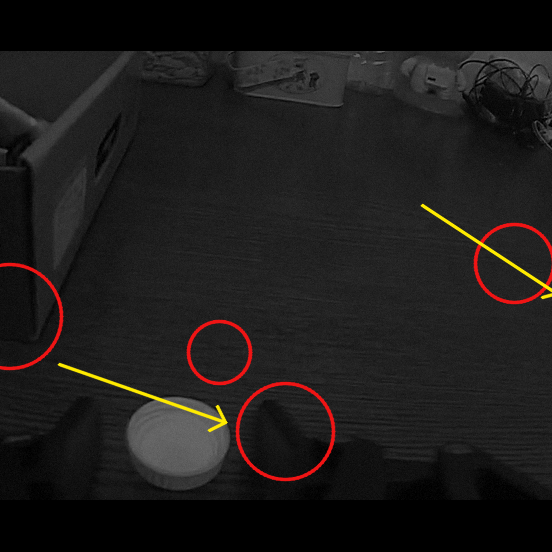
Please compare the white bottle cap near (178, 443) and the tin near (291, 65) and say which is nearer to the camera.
The white bottle cap
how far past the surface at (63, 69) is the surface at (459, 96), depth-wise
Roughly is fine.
0.26 metres
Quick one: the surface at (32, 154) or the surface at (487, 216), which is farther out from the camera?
The surface at (487, 216)
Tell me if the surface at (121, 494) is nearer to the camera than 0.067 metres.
No
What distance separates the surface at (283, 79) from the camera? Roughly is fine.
0.49 metres
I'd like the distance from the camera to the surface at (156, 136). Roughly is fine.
0.37 metres
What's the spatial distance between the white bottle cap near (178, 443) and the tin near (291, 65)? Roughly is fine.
0.41 metres
